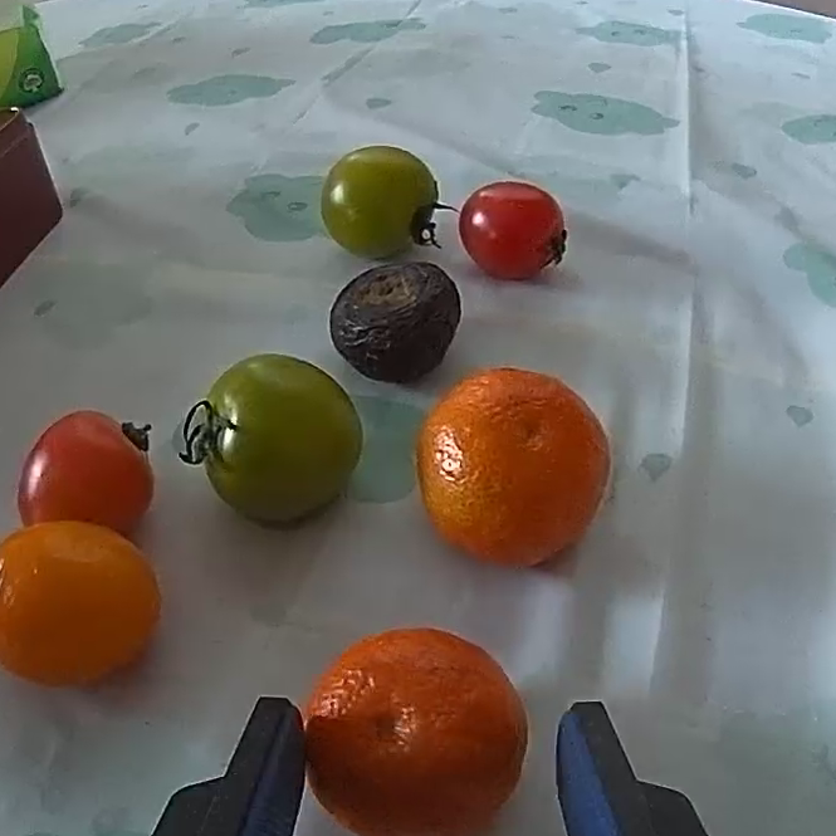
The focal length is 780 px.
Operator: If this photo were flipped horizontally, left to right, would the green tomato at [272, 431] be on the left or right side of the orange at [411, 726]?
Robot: right
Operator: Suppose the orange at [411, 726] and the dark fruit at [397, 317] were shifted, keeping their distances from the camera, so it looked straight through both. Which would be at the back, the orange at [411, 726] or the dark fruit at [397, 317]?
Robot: the dark fruit
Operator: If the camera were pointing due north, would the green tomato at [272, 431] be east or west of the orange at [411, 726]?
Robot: west
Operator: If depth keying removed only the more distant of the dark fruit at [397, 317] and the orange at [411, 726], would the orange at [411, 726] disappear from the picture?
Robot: no
